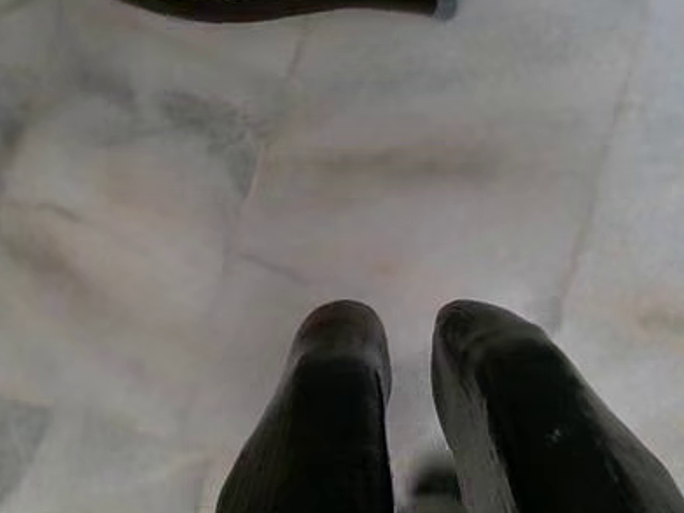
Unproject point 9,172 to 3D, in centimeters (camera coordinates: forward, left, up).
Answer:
(79.7, 37.9, 9.6)

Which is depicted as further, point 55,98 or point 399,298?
point 55,98

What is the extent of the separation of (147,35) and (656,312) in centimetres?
61.1

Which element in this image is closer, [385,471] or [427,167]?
[385,471]

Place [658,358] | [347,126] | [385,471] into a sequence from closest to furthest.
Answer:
[385,471] → [658,358] → [347,126]

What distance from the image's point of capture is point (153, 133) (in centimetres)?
76.5

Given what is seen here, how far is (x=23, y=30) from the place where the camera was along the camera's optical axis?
84.3 centimetres

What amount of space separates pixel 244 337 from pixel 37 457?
0.249m

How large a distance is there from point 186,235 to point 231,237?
50 millimetres

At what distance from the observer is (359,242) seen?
0.694 m

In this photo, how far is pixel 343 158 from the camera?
71.5cm

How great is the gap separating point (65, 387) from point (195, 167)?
0.265 metres

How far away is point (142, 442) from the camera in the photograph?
2.260 feet

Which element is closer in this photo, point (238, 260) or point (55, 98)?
point (238, 260)

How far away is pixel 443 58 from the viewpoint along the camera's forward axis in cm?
72.1

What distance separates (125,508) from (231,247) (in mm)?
277

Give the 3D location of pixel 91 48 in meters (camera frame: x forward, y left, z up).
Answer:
(0.815, 0.290, 0.241)

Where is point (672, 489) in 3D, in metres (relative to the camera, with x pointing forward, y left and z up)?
(0.074, -0.035, -0.025)

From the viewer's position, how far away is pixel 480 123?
70.1 centimetres

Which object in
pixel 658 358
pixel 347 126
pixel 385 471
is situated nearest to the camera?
pixel 385 471

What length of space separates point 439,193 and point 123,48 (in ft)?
1.324

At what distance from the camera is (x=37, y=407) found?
719mm

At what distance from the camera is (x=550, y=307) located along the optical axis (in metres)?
0.654
